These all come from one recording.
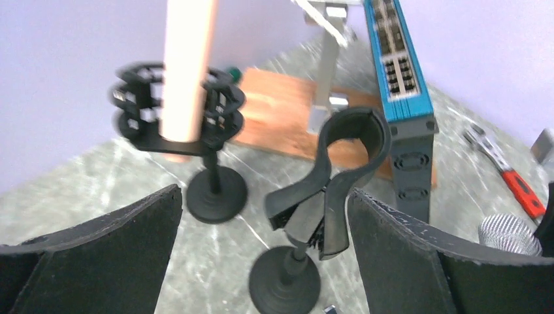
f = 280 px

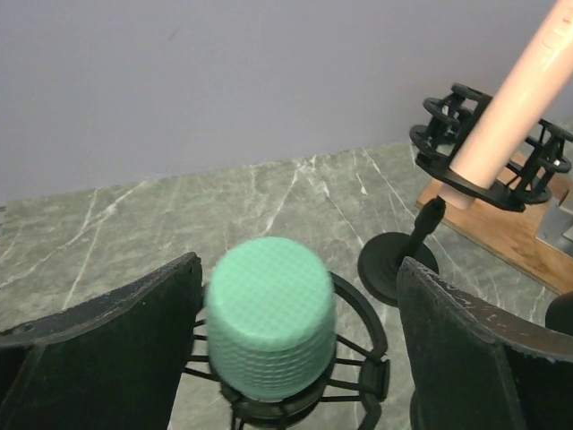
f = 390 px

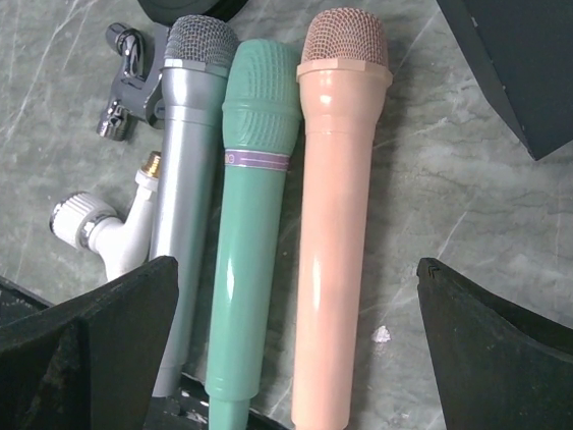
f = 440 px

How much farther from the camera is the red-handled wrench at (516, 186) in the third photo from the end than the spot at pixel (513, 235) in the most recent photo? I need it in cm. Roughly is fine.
34
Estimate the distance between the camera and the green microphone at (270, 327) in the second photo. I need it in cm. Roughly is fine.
10
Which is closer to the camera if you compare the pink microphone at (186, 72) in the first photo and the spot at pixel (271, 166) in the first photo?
pink microphone at (186, 72) in the first photo
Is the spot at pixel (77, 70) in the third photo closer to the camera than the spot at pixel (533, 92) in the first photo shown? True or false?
true
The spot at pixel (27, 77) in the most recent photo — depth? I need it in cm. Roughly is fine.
40
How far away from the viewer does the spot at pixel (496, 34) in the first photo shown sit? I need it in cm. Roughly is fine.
60
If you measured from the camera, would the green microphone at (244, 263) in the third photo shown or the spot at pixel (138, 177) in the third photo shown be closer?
green microphone at (244, 263) in the third photo shown
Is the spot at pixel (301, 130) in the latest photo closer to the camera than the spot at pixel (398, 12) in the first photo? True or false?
true
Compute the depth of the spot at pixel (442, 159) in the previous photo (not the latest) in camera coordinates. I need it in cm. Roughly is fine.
26
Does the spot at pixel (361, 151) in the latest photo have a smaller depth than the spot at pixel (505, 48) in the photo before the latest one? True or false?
true
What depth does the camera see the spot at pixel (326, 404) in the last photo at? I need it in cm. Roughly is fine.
22
